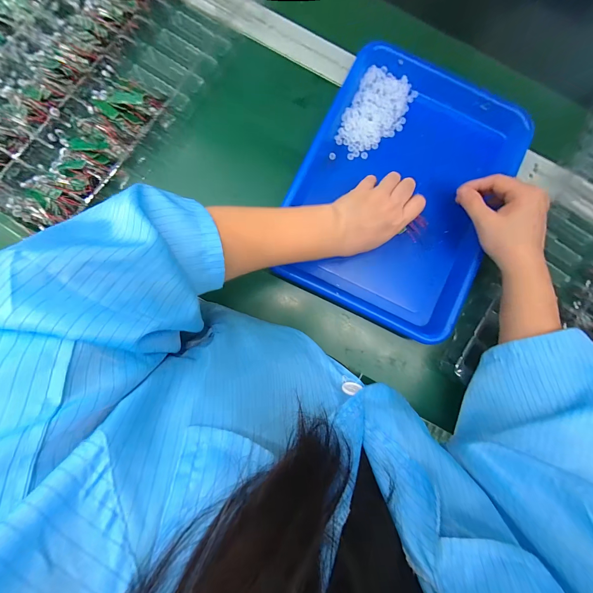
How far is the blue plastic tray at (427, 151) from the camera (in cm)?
34.7
